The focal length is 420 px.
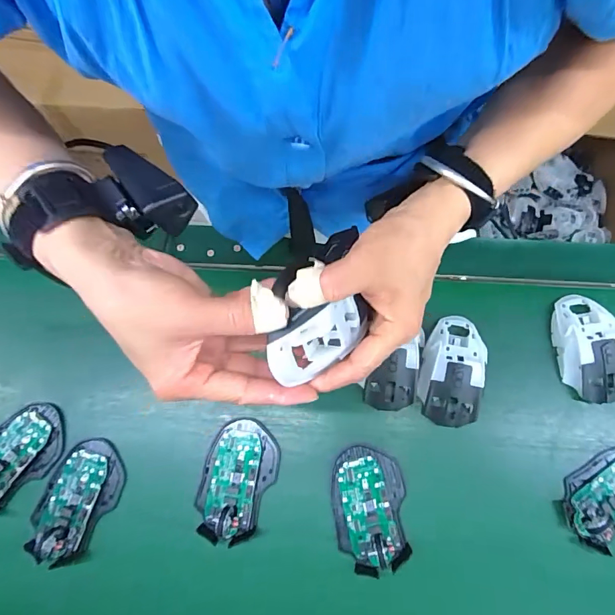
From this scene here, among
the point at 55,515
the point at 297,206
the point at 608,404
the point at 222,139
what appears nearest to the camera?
the point at 222,139

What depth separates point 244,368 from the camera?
281 mm

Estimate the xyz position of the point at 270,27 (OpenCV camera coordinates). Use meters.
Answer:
(-0.014, -0.114, 0.172)

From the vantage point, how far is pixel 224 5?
0.17 metres

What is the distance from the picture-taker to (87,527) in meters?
0.46

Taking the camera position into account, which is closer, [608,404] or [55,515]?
[608,404]

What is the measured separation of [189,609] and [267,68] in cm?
51.2

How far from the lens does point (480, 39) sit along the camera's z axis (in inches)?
6.81

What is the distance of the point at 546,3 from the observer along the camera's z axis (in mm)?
162

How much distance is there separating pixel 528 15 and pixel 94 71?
199mm

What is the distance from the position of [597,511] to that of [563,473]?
0.04 metres

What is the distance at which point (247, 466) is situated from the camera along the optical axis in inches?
17.48

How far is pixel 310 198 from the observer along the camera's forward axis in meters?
0.36

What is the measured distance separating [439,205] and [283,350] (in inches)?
5.12

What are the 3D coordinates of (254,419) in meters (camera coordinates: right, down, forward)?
(-0.053, 0.119, 0.461)

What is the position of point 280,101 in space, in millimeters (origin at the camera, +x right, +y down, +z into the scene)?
(-11, -98, 202)

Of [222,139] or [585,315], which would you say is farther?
[585,315]

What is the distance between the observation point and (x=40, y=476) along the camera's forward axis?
0.49 meters

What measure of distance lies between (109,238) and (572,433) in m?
0.45

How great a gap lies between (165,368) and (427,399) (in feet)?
0.91

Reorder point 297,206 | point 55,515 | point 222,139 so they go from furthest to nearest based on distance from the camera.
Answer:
point 55,515 > point 297,206 > point 222,139

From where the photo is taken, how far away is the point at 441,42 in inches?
6.87
